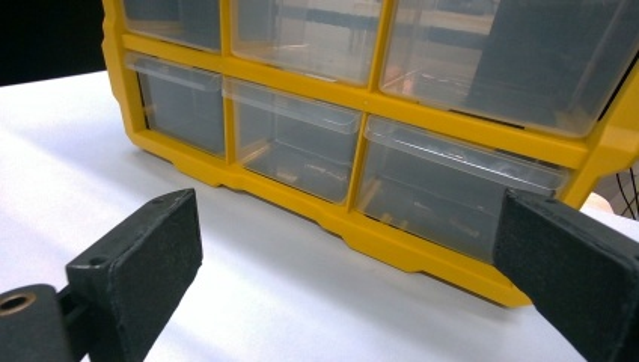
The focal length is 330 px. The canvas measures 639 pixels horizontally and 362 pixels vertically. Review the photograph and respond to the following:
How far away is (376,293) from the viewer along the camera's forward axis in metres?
0.221

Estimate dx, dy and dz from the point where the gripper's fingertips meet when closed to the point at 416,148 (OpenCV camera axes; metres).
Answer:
(0.051, -0.026, 0.087)

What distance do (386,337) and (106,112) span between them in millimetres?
445

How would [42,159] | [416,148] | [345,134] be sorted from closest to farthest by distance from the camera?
[416,148], [345,134], [42,159]

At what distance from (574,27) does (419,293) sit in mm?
173

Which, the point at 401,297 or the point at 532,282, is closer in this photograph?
the point at 532,282

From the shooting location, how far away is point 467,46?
0.176 metres

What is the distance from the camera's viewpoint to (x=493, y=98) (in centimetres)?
17.9

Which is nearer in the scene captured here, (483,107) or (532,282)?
(532,282)

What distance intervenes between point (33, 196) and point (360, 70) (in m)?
0.286

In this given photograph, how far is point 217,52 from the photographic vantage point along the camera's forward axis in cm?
25.7

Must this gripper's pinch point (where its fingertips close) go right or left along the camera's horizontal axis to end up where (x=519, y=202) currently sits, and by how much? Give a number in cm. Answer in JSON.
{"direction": "right", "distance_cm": 3.9}

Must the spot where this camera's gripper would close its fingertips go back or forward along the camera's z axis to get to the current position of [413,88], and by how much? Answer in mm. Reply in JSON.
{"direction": "forward", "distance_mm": 85}

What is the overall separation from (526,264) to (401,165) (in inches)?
5.94

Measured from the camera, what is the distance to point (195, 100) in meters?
0.296

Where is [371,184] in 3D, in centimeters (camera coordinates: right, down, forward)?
(3.9, 0.3, 24.2)

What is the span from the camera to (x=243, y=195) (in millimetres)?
304

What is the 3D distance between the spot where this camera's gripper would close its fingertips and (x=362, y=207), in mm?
144

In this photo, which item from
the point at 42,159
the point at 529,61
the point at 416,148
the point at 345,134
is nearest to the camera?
the point at 529,61

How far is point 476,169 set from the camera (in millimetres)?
187

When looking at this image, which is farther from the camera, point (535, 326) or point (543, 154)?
point (535, 326)

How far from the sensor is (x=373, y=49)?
20.0 centimetres

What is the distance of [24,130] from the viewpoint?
1.222ft

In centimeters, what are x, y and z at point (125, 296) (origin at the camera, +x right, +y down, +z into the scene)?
(-3.6, 2.2, 6.1)

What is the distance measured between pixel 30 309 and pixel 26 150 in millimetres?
384

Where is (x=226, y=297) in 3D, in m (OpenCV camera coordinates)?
(-0.058, 0.074, 0.207)

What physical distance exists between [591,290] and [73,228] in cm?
30.0
